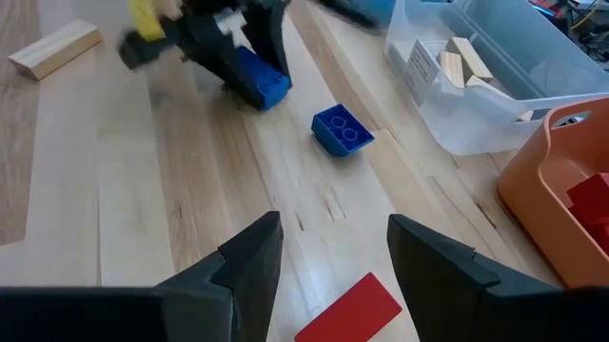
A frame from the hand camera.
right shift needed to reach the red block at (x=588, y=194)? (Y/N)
Y
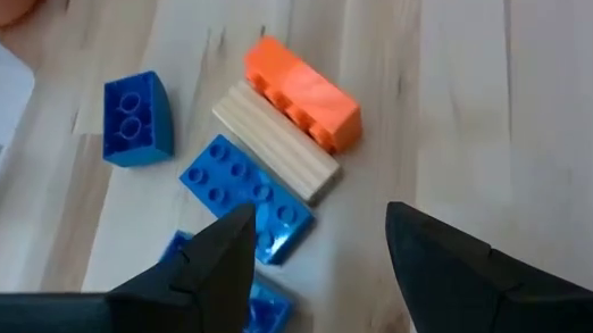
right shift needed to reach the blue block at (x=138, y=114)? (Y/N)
N
